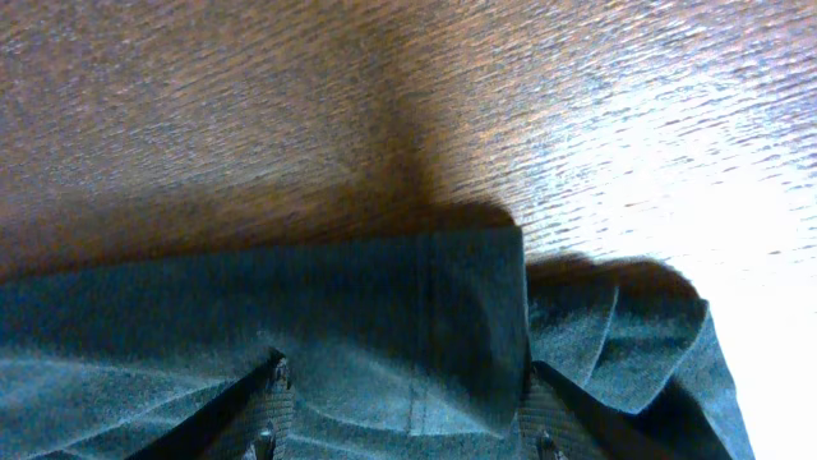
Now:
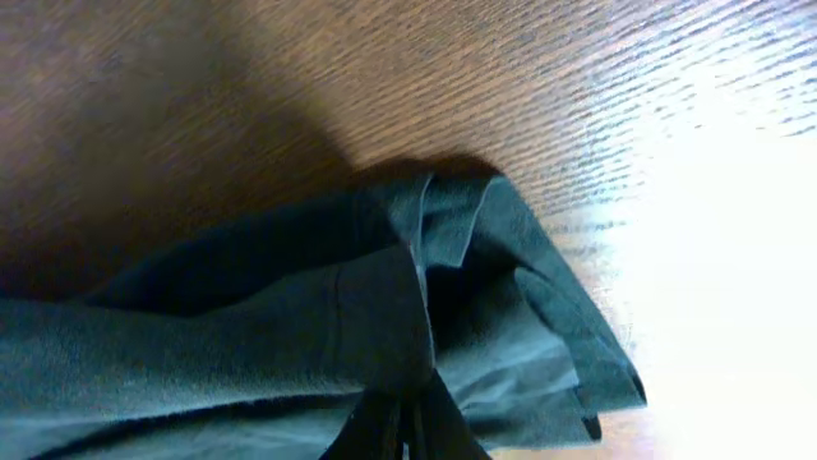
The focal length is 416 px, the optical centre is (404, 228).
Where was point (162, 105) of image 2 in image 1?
[274, 169]
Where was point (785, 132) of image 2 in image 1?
out of view
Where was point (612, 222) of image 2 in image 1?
out of view
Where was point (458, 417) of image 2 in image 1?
on the gripper
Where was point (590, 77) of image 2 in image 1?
out of view
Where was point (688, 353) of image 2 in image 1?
out of view
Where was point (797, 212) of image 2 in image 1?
out of view
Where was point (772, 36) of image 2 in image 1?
out of view
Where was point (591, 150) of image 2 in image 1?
out of view
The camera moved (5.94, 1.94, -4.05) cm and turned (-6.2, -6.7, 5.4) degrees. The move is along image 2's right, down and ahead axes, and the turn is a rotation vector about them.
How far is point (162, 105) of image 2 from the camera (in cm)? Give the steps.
Match in image 1: (274, 169)
Lens distortion: small
Without the rotation = (274, 169) rotated by (6.2, 6.7, -5.4) degrees = (317, 135)
Parallax in x = 317 - 162 = 155 px
Pixels from centre = 317 - 404 = -87 px
Depth = (focal length * move right - pixels from centre * move ahead) / parallax = (416 * 5.94 - (-87) * (-4.05)) / 155 = (2471.04 - 352.35) / 155 = 2118.69 / 155 = 13.7 cm
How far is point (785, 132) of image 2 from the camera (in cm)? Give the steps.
Match in image 1: out of view, so can't triangulate
Depth: about 11.8 cm
